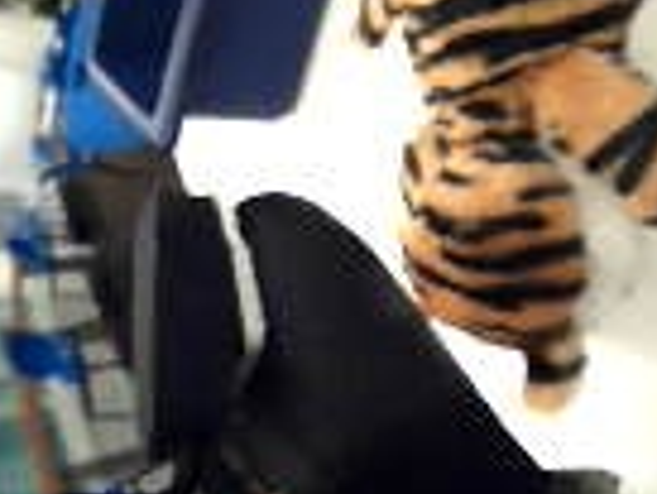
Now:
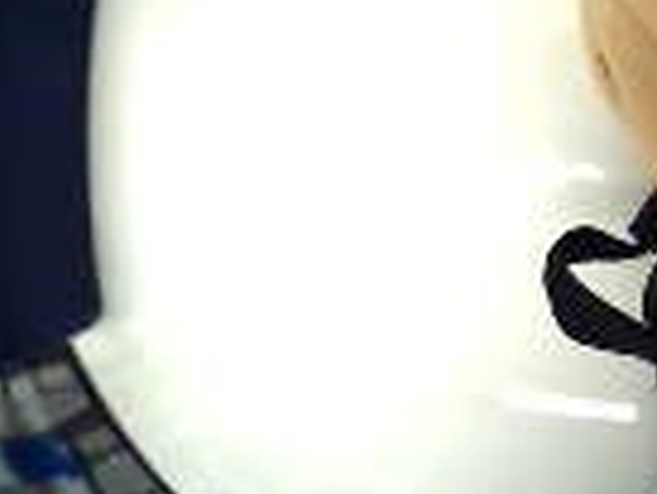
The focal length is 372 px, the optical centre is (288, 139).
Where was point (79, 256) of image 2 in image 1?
[306, 32]
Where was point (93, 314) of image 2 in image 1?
[294, 108]
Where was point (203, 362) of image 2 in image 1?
hidden
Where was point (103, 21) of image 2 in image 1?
out of view
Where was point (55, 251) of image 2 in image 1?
[291, 13]
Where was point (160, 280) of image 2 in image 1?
hidden
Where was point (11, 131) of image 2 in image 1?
out of view
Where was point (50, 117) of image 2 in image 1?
out of view
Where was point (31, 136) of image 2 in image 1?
out of view
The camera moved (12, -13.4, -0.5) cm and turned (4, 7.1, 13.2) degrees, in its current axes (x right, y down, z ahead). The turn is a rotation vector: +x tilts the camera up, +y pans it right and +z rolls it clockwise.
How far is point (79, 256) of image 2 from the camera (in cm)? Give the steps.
Same point in image 1: (306, 32)
Lens distortion: too large to triangulate
Depth by eye ≈ 23.8 cm
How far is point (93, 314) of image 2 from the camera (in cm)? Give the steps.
Same point in image 1: (294, 108)
Lens distortion: too large to triangulate
Depth by eye ≈ 24.6 cm
